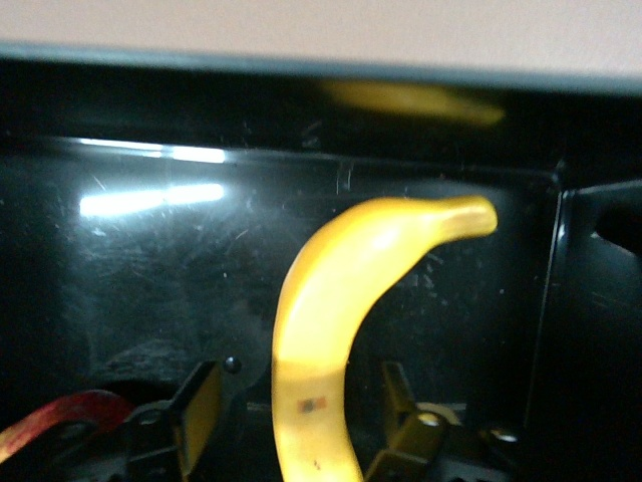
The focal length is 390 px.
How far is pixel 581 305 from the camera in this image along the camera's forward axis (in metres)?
0.164

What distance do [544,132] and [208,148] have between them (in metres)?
0.141

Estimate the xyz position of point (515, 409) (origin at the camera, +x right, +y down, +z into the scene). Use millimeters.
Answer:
(94, 80, 189)

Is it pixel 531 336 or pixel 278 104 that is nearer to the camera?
pixel 278 104

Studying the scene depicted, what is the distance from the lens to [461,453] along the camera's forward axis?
0.105 m

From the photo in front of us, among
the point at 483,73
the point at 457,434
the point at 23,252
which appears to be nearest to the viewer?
the point at 483,73

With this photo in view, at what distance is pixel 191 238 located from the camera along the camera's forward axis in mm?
192

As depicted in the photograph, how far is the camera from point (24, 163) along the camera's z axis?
0.196m

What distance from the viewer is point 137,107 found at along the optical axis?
131 millimetres

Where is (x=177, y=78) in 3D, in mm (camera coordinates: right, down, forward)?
(-37, -42, 98)

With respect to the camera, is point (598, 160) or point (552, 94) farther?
point (598, 160)

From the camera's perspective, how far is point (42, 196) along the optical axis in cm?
19.7

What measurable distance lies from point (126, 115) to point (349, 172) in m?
0.095

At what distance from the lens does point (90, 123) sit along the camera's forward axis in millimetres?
163

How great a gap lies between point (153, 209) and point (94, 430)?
0.365 feet

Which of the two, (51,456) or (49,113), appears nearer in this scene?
(51,456)

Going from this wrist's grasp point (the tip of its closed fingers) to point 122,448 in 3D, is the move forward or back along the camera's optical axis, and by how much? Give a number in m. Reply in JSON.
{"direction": "back", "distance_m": 0.060}

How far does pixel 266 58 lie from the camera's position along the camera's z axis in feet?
0.286

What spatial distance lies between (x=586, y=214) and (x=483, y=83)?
11.4 cm

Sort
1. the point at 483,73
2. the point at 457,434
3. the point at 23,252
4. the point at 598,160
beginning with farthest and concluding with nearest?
the point at 23,252
the point at 598,160
the point at 457,434
the point at 483,73

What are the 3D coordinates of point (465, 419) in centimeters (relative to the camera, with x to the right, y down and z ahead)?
(7.0, 8.6, 19.1)

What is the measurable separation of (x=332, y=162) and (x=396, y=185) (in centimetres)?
3.2

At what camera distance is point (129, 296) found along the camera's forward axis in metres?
0.198

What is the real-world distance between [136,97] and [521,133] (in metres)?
0.121

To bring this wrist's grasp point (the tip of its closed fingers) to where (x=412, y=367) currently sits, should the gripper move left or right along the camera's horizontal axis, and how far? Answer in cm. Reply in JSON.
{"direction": "right", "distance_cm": 5.4}

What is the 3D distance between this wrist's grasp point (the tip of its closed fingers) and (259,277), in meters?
0.058

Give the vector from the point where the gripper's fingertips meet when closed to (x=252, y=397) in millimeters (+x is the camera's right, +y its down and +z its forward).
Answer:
(-26, 15, 33)
